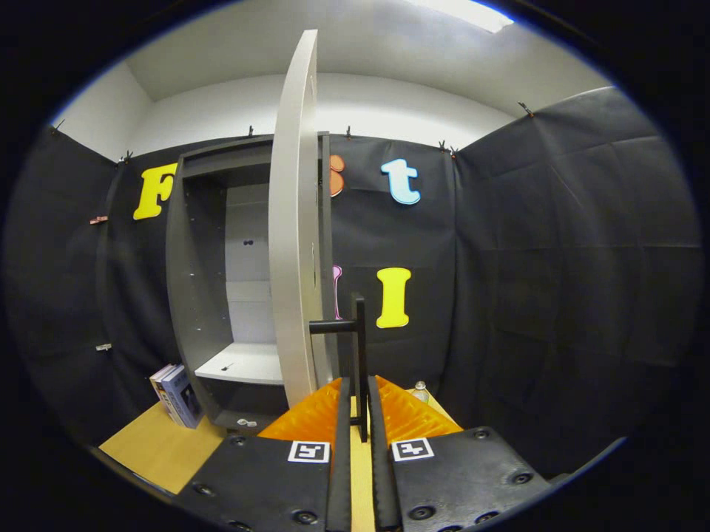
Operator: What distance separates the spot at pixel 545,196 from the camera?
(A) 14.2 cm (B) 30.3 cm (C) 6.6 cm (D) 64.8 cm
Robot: D
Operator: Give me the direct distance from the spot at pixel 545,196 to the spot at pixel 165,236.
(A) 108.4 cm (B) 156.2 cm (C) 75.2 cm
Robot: B
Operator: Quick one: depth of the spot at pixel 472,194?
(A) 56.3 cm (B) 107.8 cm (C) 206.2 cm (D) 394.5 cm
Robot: B
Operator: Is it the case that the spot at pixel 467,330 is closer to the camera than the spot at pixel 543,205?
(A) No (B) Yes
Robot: A
